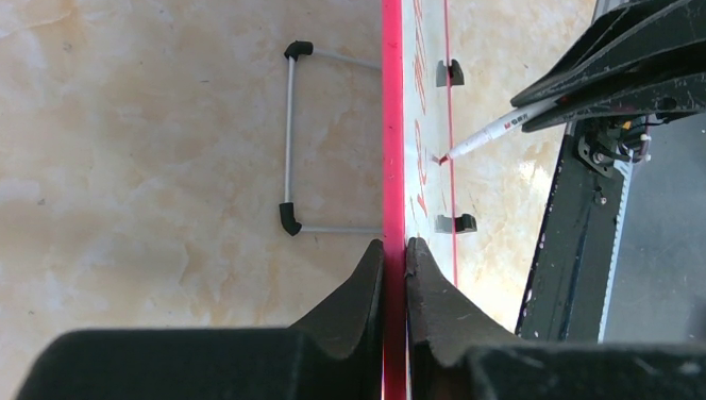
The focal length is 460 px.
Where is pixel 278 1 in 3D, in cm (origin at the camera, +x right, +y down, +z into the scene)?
(-6.2, -16.5, 38.6)

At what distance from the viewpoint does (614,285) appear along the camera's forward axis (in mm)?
532

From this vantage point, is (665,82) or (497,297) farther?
(497,297)

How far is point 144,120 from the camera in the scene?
0.33 m

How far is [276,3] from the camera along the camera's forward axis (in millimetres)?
385

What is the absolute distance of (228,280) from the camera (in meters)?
0.33

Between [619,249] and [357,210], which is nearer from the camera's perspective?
[357,210]

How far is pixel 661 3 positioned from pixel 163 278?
0.33 metres

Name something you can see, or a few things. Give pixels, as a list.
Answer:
- thin wire stand (289,137)

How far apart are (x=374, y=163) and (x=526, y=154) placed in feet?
0.66

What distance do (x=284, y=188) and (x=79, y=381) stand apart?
0.33 metres

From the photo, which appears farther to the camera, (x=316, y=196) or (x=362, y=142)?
(x=362, y=142)

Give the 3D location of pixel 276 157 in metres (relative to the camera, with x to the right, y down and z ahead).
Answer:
(-0.058, -0.033, 0.364)

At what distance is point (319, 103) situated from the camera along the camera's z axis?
1.274 feet

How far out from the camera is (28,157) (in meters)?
0.29

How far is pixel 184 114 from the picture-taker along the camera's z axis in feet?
1.11

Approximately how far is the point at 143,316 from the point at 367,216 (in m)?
0.18

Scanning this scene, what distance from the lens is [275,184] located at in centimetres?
36.1
